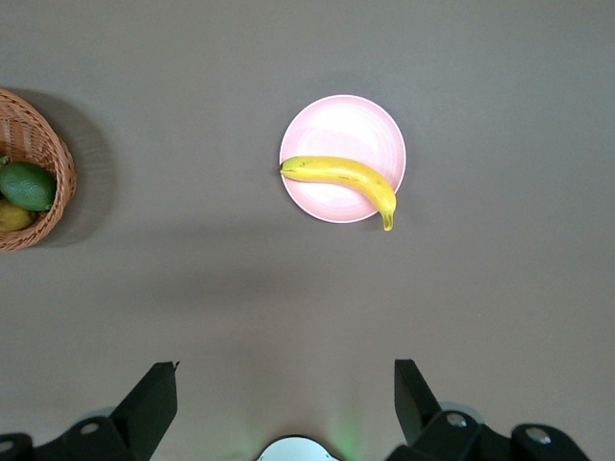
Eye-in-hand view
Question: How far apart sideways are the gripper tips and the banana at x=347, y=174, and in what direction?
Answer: Right by 7.2 cm

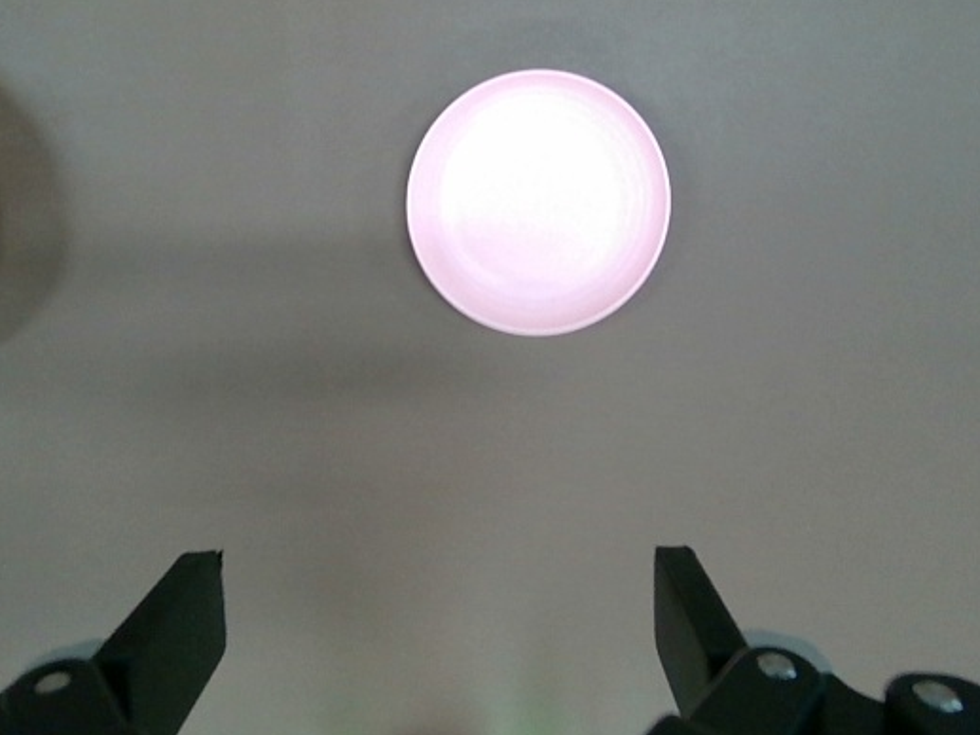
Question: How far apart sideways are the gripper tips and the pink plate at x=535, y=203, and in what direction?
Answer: Right by 5.1 cm

